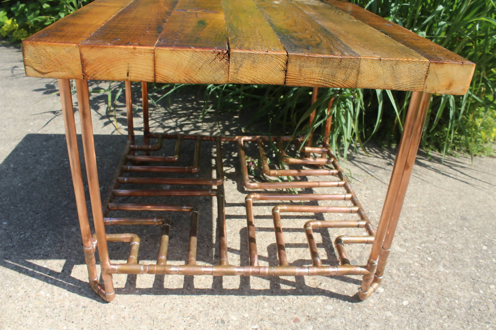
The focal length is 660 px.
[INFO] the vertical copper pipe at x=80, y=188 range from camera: 105.2 centimeters
